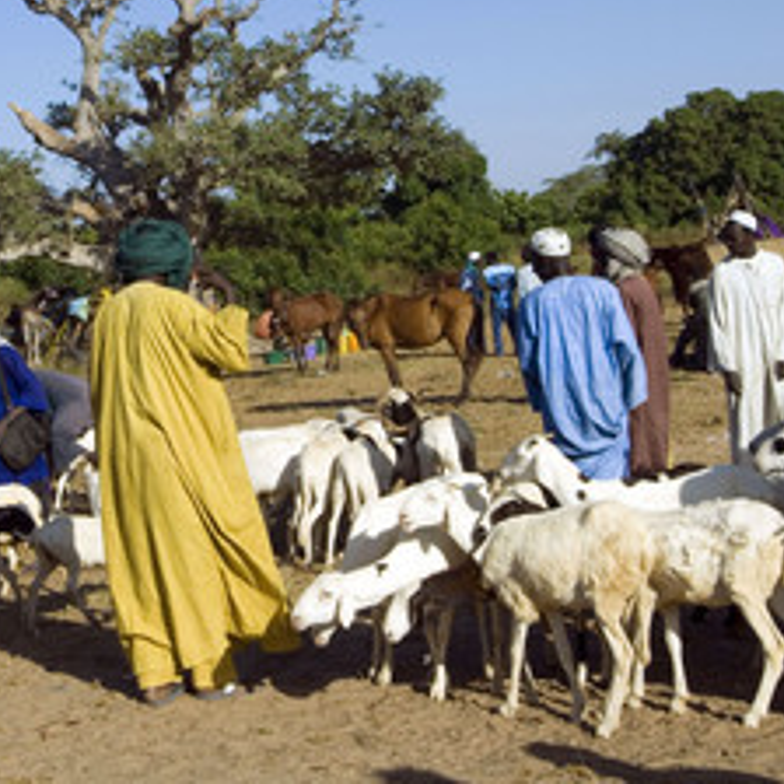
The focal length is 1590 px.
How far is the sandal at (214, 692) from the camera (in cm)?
602.0
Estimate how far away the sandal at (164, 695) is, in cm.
608.0
